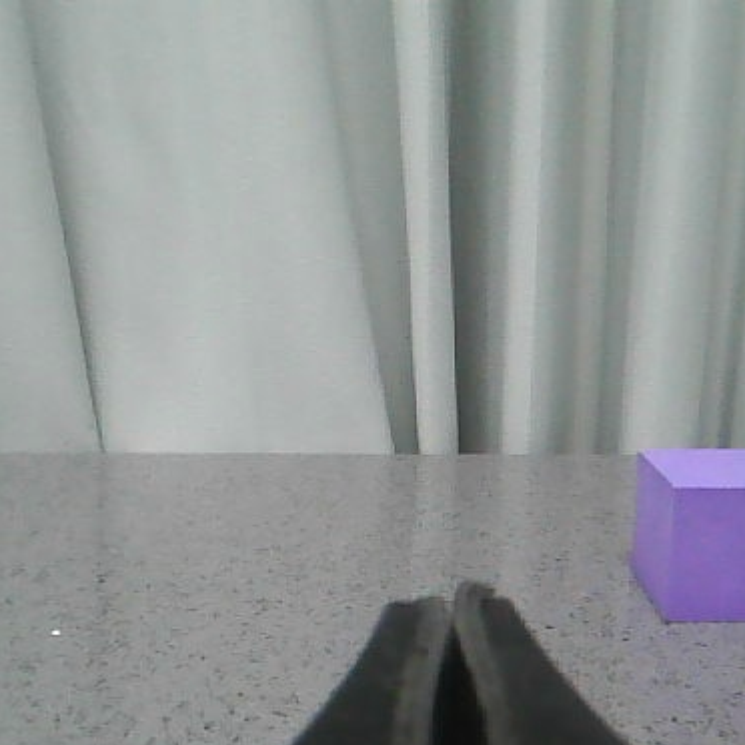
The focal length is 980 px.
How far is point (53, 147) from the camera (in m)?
0.624
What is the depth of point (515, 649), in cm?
10.3
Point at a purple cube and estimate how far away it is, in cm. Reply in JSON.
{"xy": [727, 519], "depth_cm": 40.4}
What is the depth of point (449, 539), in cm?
51.2
